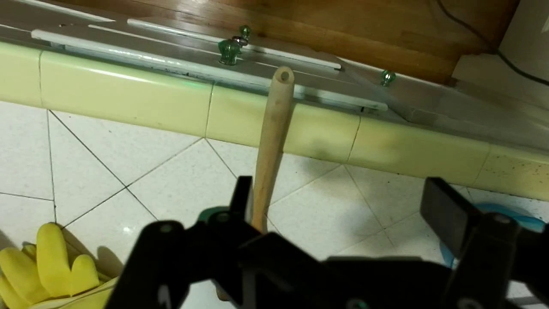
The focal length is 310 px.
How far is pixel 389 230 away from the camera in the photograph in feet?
1.290

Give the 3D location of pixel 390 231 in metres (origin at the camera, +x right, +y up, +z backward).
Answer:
(0.143, -0.095, -0.394)

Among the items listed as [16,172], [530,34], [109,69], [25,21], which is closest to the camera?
[109,69]

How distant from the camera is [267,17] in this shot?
42.79 inches

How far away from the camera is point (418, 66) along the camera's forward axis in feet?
3.854

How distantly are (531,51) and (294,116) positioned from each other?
3.412 feet

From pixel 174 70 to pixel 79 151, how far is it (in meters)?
0.150

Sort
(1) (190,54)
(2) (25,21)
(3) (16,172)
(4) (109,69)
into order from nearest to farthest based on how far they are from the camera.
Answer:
(4) (109,69), (3) (16,172), (1) (190,54), (2) (25,21)

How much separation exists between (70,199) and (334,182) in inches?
11.71

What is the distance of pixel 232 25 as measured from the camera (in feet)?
3.588

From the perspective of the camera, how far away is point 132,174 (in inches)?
13.50

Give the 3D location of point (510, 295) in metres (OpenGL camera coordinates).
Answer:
(0.336, -0.201, -0.454)

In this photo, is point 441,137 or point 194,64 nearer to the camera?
point 441,137

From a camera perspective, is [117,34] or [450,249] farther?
[117,34]

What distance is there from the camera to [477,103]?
842mm

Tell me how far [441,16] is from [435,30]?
0.153 feet

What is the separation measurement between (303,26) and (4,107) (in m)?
0.963

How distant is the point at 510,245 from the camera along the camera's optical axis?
9.4 centimetres

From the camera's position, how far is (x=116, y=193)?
1.154 ft

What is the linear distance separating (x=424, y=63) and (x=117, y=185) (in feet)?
3.804

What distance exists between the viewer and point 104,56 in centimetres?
38.9

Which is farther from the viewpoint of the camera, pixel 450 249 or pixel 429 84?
pixel 429 84

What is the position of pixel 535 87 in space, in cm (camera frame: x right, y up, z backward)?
(69.7, 18.4, -84.8)
